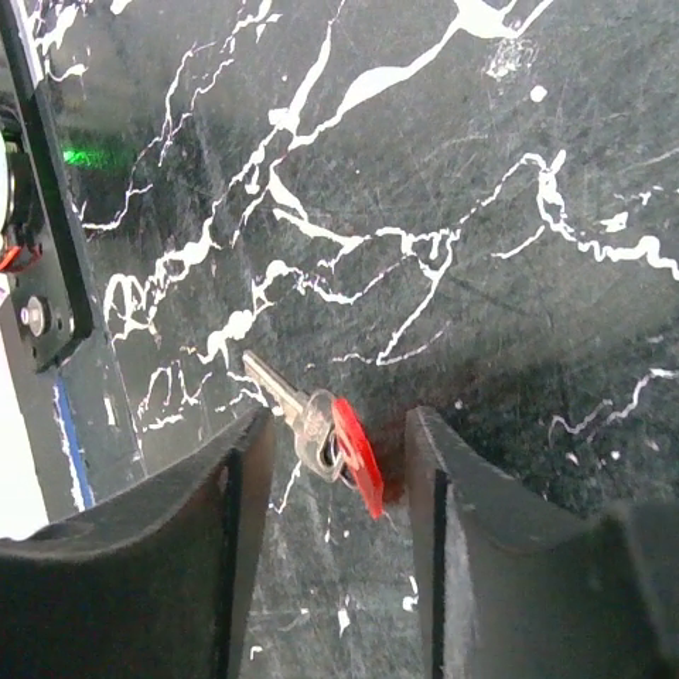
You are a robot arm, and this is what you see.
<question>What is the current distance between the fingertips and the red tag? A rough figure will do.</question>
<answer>16 millimeters</answer>
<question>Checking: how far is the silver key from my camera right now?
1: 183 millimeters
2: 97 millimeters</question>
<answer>1</answer>
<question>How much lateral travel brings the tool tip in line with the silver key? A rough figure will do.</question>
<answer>10 millimeters left</answer>
